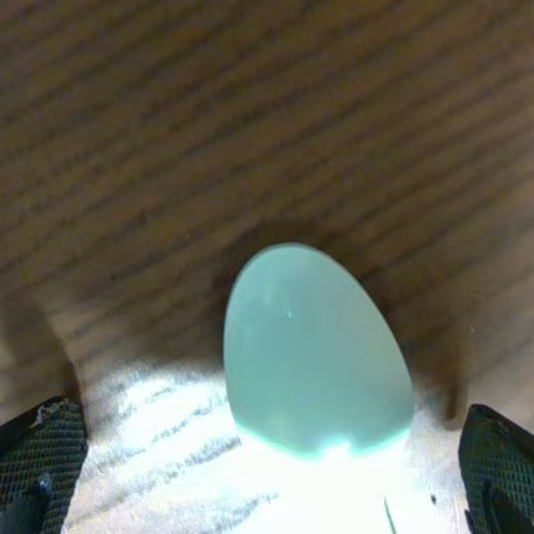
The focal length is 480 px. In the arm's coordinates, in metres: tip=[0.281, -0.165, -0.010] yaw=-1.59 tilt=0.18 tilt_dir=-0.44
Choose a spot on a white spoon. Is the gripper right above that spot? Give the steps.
White spoon: at (316, 349)
Spot straight below the gripper: (263, 441)
Gap right in the image ≈ 0.009 m
Gap up in the image ≈ 0.021 m
Image right, in the arm's axes = (cos(yaw), sin(yaw)) = (cos(-1.59), sin(-1.59)) = (-0.019, -1.000)
Image up, in the arm's axes = (-sin(yaw), cos(yaw)) = (1.000, -0.019)
Move = gap right * image right + gap up * image up = 0.009 * (-0.019, -1.000) + 0.021 * (1.000, -0.019) = (0.021, -0.009) m
Target = tip + move = (0.281, -0.165) + (0.021, -0.009) = (0.302, -0.174) m
Length of the move = sqrt(0.021^2 + (-0.009)^2) = 0.023 m
Lined up (within 0.02 m)? 0.023 >= 0.02, so no
